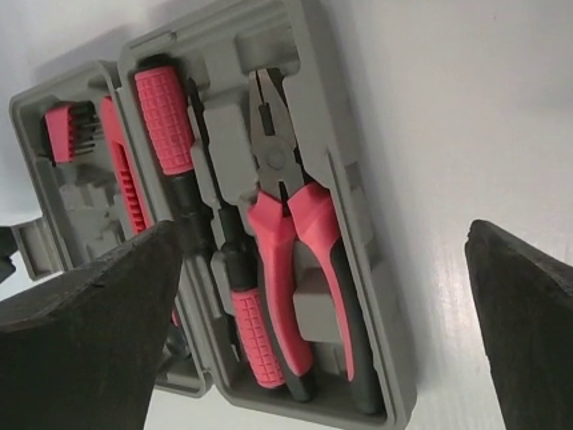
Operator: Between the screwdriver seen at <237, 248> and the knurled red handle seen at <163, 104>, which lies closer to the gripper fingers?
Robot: the screwdriver
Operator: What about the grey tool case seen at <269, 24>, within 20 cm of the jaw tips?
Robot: yes
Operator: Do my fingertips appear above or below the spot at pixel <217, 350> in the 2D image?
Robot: above
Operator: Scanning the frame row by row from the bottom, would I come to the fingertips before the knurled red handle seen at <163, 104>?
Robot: yes
